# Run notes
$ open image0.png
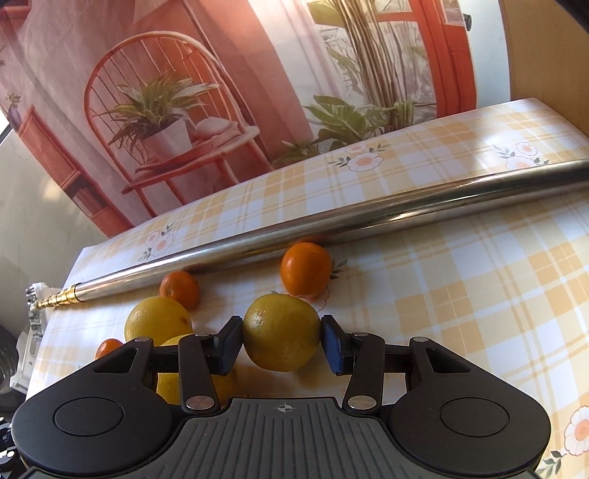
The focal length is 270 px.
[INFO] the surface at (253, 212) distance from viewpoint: 29.4 cm.
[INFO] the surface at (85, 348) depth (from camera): 27.7 cm.
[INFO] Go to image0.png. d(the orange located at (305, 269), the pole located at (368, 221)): 5.8 cm.
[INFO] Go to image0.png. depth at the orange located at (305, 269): 18.1 cm.
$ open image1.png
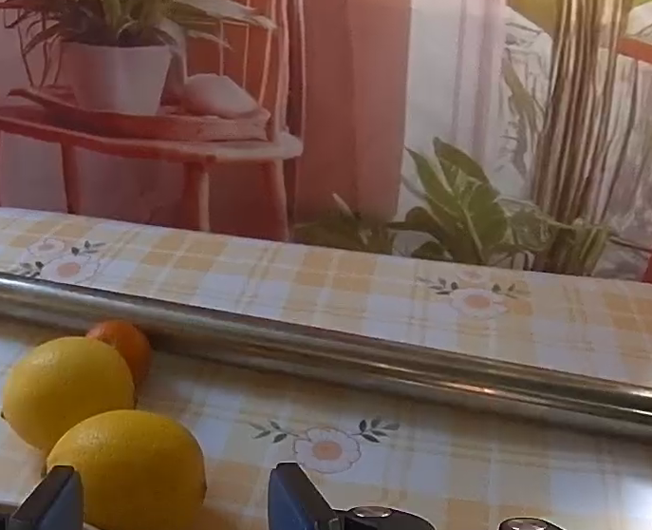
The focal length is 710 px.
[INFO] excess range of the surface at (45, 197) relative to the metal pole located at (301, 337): 53.2 cm.
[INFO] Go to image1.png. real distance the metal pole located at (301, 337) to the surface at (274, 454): 6.2 cm.
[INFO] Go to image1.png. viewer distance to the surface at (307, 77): 72.8 cm.
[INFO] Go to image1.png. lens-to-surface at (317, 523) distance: 10.2 cm.
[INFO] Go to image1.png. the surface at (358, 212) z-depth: 79.4 cm.
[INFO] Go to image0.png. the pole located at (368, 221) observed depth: 18.9 cm.
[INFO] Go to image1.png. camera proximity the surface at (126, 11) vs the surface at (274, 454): The surface at (274, 454).
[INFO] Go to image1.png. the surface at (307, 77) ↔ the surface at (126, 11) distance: 21.4 cm.
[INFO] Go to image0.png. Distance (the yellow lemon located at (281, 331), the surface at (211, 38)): 55.2 cm.
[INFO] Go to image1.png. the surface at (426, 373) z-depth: 34.2 cm.
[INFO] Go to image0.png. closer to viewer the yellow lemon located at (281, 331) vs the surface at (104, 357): The surface at (104, 357).
